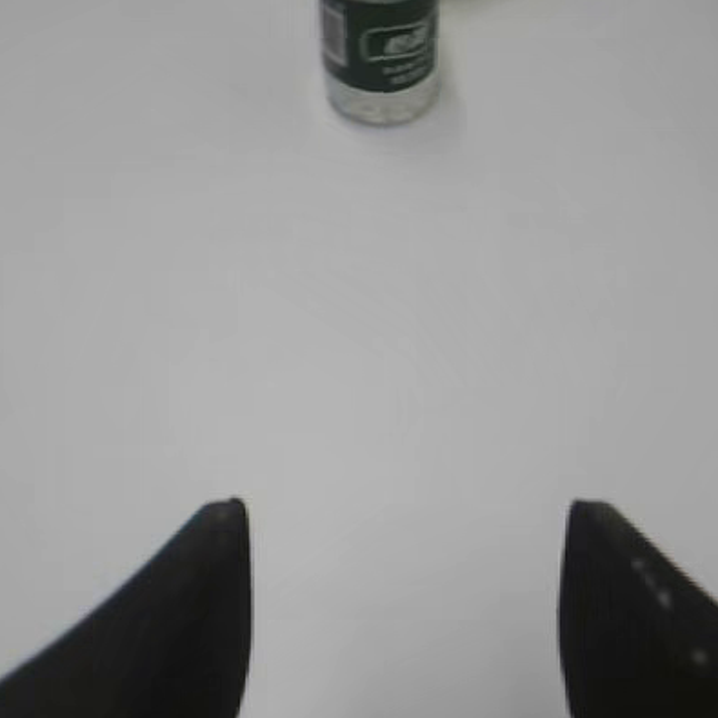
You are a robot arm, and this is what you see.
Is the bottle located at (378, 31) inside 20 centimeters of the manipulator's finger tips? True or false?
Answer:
False.
